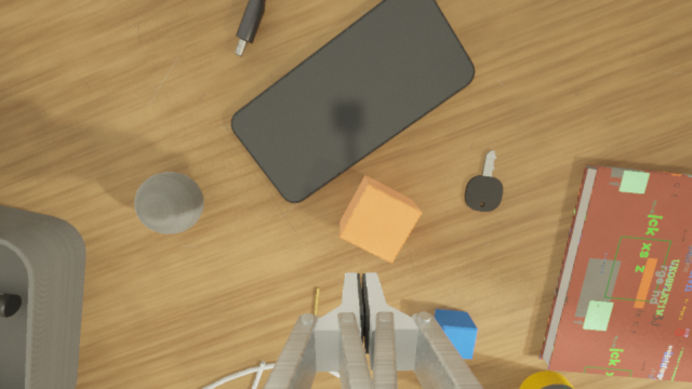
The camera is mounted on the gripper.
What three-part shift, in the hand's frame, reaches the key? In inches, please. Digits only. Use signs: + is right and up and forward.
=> 3.8, 0.5, 4.0
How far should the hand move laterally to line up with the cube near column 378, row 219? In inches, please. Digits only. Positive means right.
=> 0.6
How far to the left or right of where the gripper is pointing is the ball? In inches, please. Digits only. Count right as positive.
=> -4.6
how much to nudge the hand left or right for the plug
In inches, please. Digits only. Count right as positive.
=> -2.6
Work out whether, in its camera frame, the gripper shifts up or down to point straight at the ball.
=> up
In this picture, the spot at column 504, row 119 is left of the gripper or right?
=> right
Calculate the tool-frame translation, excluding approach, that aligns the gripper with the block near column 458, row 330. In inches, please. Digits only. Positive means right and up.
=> 3.0, -3.3
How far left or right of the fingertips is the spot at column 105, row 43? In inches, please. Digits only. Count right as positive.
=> -6.7
